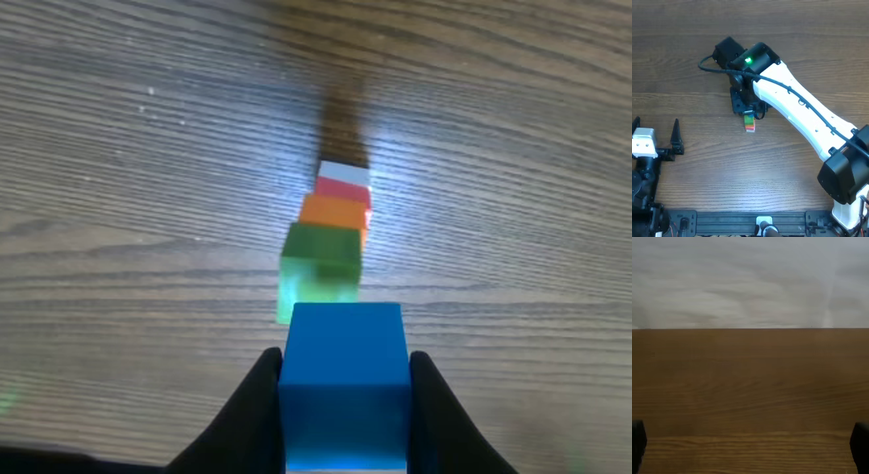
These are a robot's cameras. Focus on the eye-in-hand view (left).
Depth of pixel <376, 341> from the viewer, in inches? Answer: Approximately 4in.
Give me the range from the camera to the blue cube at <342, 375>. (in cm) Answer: Approximately 8cm.
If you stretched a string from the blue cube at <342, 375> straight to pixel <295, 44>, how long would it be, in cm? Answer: Approximately 17cm.
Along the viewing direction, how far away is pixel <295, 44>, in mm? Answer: Approximately 203mm.
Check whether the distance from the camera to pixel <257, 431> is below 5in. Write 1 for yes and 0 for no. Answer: 1
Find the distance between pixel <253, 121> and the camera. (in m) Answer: Approximately 0.22m.
